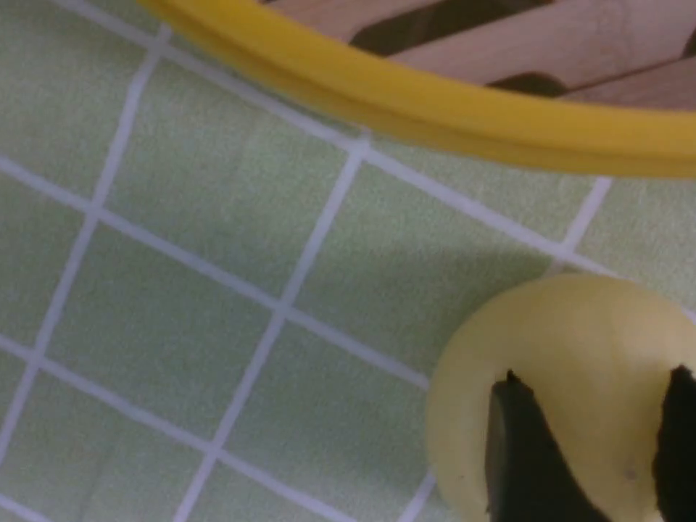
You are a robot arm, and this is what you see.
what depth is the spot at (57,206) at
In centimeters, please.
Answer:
16 centimeters
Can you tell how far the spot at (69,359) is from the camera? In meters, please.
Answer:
0.16 meters
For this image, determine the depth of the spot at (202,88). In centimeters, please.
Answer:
15 centimeters
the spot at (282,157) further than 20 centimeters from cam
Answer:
no
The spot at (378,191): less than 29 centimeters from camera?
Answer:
yes
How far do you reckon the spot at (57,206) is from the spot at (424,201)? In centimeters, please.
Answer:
9 centimeters
